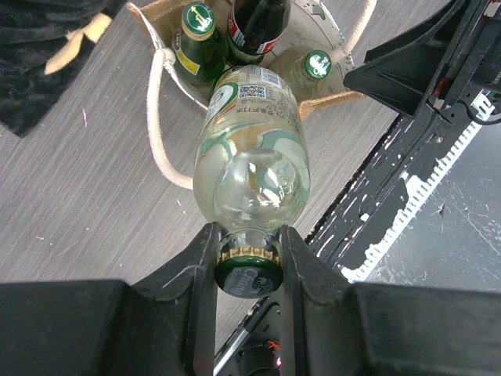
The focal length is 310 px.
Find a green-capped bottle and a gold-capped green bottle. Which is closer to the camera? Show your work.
Green-capped bottle: pixel (317, 64), depth ≈ 29.0 cm
Gold-capped green bottle: pixel (200, 38), depth ≈ 26.1 cm
Depths: 26.1 < 29.0
Closer: gold-capped green bottle
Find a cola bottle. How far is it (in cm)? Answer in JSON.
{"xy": [255, 23], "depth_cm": 27.8}
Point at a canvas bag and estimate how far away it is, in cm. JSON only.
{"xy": [333, 99], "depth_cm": 31.9}
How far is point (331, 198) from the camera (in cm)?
50.2
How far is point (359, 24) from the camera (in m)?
0.28
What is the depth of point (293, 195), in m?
0.15
